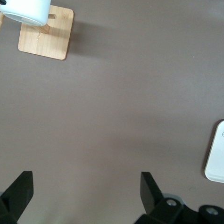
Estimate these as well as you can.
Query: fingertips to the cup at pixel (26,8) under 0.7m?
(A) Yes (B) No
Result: A
